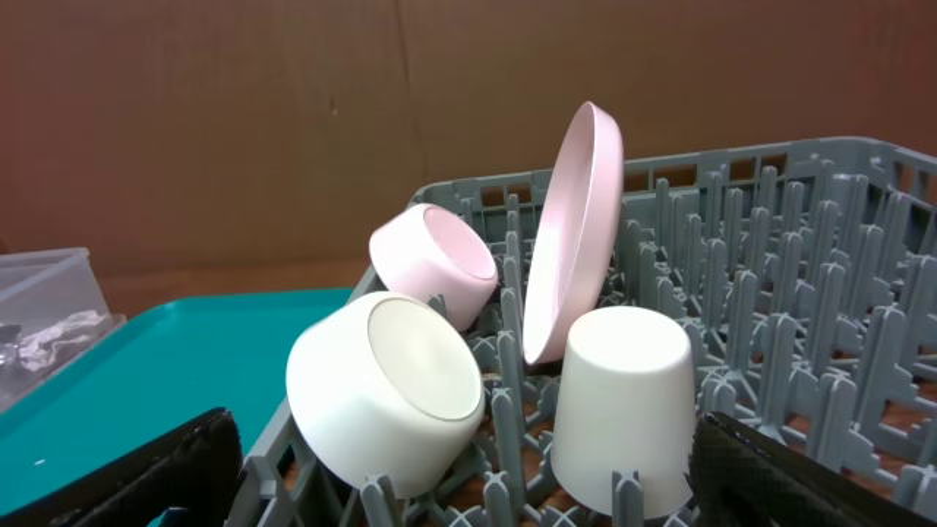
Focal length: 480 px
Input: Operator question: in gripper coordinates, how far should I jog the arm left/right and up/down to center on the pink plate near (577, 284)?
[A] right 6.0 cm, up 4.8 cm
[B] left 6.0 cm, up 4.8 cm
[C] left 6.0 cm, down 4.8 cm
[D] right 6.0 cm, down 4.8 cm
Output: [D] right 6.0 cm, down 4.8 cm
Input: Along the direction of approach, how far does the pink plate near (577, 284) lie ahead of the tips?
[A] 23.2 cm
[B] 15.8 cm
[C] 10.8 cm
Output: [B] 15.8 cm
